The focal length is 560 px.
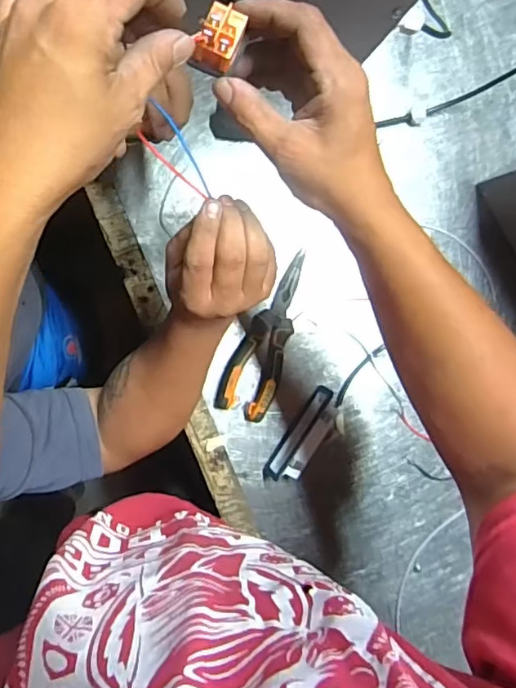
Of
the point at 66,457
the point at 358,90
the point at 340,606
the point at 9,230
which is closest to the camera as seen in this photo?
the point at 9,230

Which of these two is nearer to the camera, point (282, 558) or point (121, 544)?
point (282, 558)

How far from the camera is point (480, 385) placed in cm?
38.6

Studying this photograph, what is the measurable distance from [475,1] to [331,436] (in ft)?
1.853

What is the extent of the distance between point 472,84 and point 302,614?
625 mm

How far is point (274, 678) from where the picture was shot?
1.077ft

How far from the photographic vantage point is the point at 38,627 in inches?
14.54

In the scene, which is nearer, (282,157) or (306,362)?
(282,157)

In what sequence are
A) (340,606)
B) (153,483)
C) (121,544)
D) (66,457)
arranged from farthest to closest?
(153,483) > (66,457) > (121,544) > (340,606)

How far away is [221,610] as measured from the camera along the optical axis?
1.339 ft

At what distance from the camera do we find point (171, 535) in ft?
1.801

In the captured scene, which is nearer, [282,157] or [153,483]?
[282,157]

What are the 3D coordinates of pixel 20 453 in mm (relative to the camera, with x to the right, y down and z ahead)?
(-260, 118, 605)

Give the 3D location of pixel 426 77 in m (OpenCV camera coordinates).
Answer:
(0.204, -0.327, 0.680)

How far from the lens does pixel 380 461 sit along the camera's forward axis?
2.362ft

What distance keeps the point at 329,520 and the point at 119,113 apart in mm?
574

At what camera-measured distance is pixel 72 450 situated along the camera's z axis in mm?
625

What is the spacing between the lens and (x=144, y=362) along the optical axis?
0.565 meters

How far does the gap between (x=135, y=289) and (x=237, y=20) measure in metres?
0.373

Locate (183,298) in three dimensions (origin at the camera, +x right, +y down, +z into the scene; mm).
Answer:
(-57, -36, 421)

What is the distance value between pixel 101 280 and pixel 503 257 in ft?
2.062

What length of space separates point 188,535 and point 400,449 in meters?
0.304

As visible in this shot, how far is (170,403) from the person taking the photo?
1.929 ft
